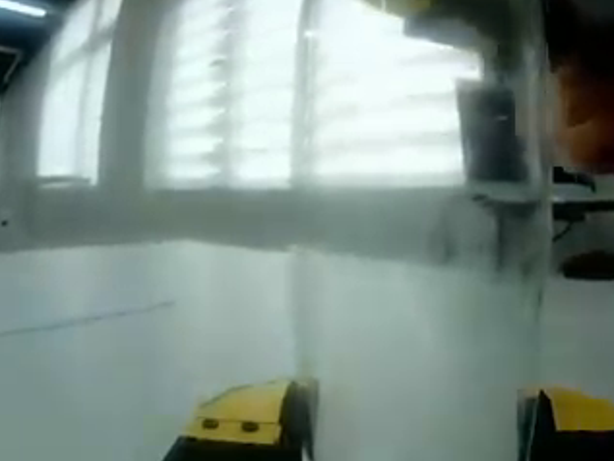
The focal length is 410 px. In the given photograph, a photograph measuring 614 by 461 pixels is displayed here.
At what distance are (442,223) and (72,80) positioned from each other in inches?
146.20

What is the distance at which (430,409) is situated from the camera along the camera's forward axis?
0.258 feet

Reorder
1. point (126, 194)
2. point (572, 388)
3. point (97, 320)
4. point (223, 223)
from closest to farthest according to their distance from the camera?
point (572, 388)
point (97, 320)
point (223, 223)
point (126, 194)

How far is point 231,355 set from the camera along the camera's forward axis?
30.1cm

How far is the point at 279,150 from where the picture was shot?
155.2 cm

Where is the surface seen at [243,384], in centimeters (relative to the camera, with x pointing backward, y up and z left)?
(-25.1, -9.8, 4.5)

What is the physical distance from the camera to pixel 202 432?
8.4 cm

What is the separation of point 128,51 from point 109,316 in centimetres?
246.5

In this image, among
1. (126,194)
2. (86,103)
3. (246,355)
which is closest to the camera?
(246,355)

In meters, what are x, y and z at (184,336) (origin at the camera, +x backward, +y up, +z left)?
(-0.342, -0.091, 0.111)

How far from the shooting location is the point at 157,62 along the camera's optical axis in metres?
2.060

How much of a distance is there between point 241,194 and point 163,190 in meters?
0.536

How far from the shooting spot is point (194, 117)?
183.1 centimetres

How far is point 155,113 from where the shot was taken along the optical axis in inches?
79.53

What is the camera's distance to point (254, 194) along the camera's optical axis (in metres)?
1.613

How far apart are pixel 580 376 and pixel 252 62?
170.5 centimetres

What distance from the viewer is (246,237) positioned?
163.0 cm

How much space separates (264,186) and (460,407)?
1.536 metres

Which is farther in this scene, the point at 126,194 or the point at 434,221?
the point at 126,194

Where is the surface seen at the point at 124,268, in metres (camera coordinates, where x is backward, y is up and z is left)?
(-0.671, -0.066, 0.326)

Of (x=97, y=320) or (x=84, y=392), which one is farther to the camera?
(x=97, y=320)
